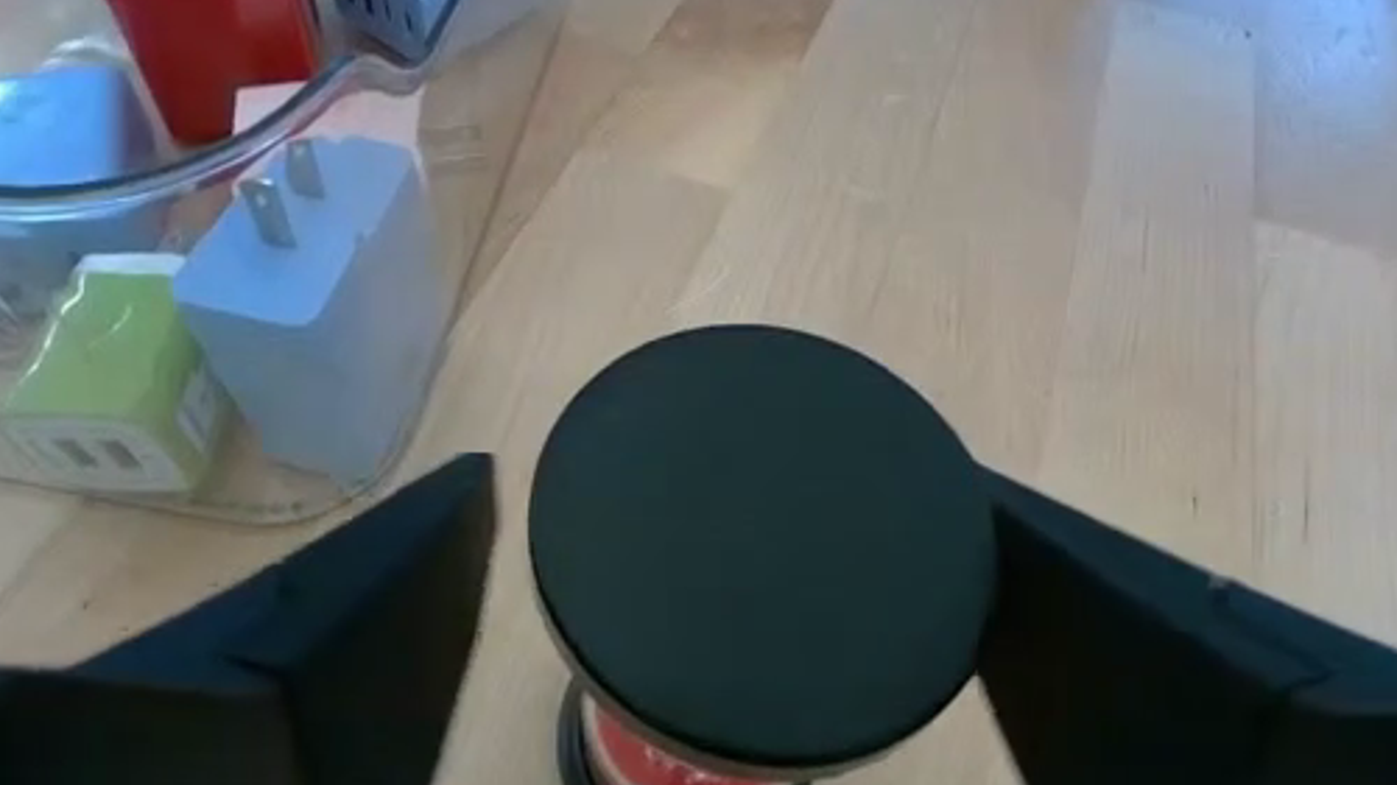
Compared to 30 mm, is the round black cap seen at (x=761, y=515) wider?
Yes.
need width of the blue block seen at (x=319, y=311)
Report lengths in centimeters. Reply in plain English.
To fit around the blue block seen at (x=319, y=311), the fingers should spread 5.0 cm.
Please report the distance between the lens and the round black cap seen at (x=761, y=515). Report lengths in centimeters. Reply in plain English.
Measured from the camera, the round black cap seen at (x=761, y=515) is 8.7 cm away.
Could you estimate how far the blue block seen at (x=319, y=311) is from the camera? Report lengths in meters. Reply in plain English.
The z-distance from the camera to the blue block seen at (x=319, y=311) is 0.153 m.
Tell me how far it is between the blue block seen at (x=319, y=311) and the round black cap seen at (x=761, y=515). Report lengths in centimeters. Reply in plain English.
Measured point to point, the blue block seen at (x=319, y=311) and the round black cap seen at (x=761, y=515) are 9.5 cm apart.
